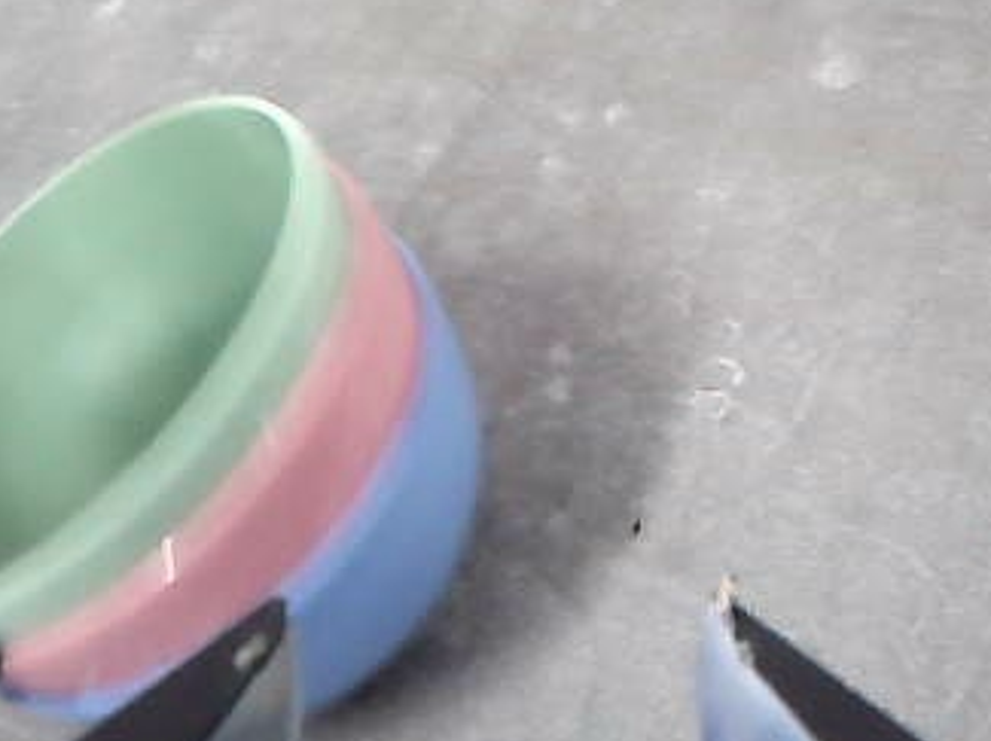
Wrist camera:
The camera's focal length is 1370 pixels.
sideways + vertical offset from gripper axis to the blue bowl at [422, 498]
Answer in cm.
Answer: left by 1.7, down by 6.7
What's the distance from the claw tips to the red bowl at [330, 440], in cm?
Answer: 15.9
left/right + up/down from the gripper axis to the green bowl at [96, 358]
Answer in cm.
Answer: left by 11.2, down by 6.3
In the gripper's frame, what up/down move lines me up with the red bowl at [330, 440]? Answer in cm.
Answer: down by 4.6
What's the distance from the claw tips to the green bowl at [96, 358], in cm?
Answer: 27.4
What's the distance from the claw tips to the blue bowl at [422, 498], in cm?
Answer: 17.7
